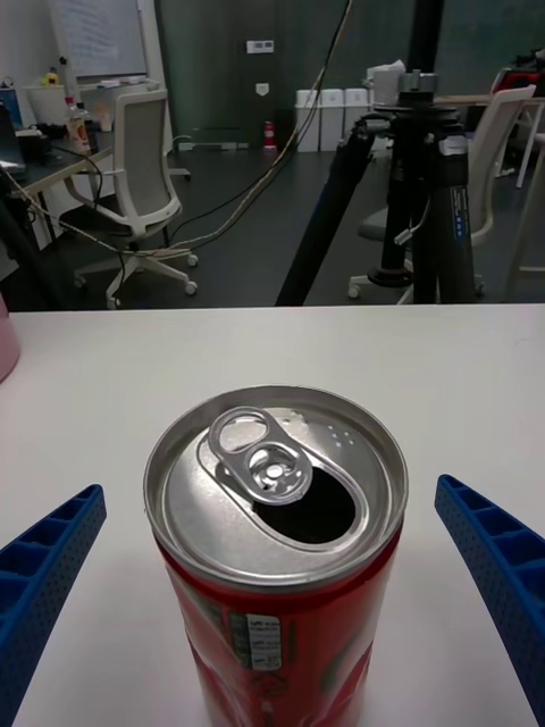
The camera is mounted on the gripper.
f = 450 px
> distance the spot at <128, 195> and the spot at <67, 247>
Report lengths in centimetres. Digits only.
124.3
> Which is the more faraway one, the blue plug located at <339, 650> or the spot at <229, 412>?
not in view
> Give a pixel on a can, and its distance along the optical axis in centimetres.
<278, 546>, 7.7cm
